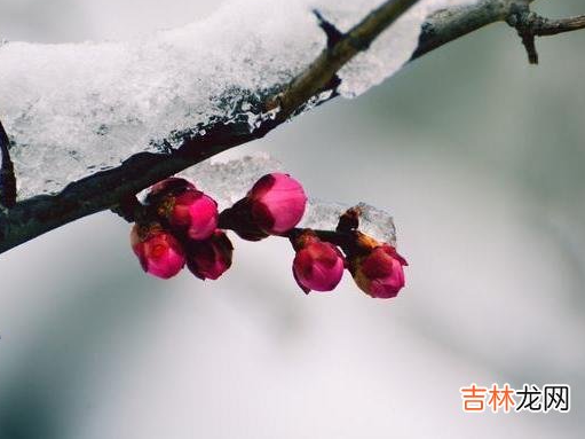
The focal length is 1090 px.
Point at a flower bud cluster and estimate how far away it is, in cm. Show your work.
Position in the image: (259, 219)
Edge pixels: (135, 224), (405, 260)
Span in pixels = √((405 − 135)² + (260 − 224)²) = 272 px
True span ≈ 4.0 cm
Distance = focal length × true span / span in pixels = 1090 × 4.0 / 272 = 16.0 cm
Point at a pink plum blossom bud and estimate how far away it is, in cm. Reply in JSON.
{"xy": [277, 203], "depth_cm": 15.7}
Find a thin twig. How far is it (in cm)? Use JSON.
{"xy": [6, 164], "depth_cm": 14.6}
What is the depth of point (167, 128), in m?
0.149
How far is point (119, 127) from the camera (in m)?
0.150
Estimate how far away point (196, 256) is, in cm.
16.1
